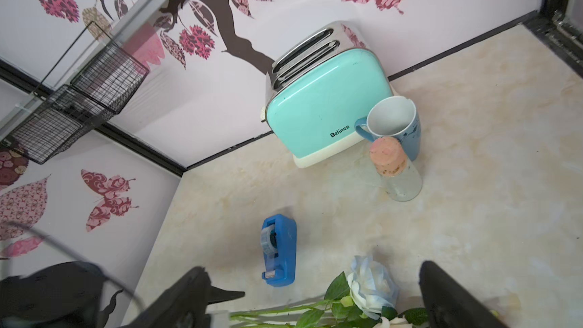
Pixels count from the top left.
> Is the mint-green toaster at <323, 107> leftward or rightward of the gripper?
The answer is right.
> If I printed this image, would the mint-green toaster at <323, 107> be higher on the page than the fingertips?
Yes.
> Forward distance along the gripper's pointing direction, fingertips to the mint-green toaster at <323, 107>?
368 millimetres in the pointing direction.
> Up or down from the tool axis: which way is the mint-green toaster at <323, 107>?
Go down.
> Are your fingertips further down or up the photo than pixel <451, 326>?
The fingertips are further up in the photo.
